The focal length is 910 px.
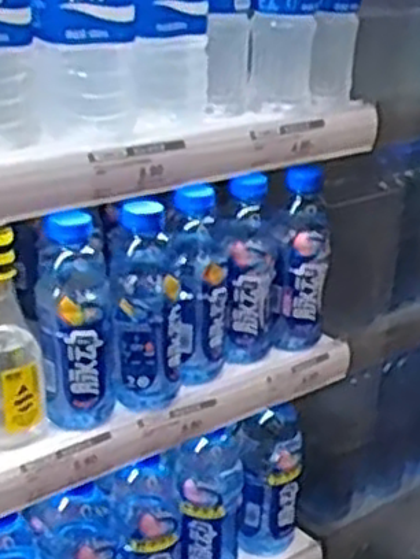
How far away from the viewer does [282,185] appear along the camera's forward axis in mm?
1010

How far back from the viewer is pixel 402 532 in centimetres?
137.4

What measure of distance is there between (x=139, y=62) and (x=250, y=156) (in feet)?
0.468

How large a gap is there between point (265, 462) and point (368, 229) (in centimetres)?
32.0

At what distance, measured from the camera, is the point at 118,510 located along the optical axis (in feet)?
3.212

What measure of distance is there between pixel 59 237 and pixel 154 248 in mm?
100

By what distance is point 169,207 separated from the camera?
93.0cm

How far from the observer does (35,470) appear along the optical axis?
2.764 ft

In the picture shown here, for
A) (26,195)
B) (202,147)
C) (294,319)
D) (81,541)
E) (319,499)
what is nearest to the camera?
(26,195)

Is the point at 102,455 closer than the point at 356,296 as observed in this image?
Yes

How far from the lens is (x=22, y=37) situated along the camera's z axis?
0.758 meters

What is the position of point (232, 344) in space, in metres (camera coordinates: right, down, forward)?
(0.026, 0.075, 1.030)

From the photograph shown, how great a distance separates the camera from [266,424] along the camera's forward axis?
3.723 ft

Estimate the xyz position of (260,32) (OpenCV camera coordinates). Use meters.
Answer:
(0.050, -0.240, 0.933)

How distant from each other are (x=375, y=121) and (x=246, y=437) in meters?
0.408

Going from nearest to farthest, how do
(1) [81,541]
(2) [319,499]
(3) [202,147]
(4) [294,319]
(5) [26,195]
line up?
(5) [26,195] → (3) [202,147] → (1) [81,541] → (4) [294,319] → (2) [319,499]

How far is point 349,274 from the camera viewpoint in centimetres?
111.4

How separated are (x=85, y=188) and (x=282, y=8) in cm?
28.0

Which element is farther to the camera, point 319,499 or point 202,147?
point 319,499

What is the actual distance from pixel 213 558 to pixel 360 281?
394mm

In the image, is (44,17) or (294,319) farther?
(294,319)

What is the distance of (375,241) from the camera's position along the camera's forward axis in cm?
112.8

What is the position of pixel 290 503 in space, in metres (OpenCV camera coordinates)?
(0.107, 0.299, 1.182)
